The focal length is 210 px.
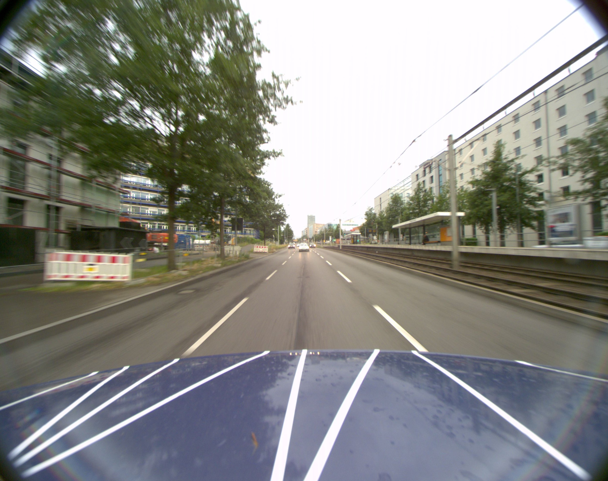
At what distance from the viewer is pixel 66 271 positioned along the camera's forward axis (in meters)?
10.6

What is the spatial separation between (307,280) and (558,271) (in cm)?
1207

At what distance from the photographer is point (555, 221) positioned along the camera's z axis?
1177cm

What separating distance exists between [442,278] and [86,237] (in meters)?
20.5

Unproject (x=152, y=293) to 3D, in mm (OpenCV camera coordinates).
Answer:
(-5235, 1739, 7303)

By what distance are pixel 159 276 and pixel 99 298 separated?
2811 millimetres

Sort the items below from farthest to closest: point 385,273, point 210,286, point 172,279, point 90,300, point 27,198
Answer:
point 27,198
point 385,273
point 172,279
point 210,286
point 90,300

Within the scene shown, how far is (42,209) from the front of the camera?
44.7ft

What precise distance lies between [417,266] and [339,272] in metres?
6.15

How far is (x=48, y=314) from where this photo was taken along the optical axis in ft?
16.7

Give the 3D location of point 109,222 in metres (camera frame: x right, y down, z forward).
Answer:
(-16.78, -1.77, 18.33)

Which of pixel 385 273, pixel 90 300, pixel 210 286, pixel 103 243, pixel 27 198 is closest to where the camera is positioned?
pixel 90 300

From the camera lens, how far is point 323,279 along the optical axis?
30.3ft

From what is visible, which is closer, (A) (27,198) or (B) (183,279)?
(B) (183,279)

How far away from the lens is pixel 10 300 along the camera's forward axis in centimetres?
591

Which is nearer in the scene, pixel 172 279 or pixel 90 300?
pixel 90 300

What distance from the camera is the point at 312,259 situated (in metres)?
19.3

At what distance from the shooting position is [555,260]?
10345 millimetres

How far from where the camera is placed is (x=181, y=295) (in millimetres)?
7236

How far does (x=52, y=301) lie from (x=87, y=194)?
1495 centimetres

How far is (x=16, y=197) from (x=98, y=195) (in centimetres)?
509

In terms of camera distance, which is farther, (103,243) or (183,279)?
(103,243)

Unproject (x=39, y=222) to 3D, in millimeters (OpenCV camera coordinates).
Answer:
(-16625, -1295, 13379)
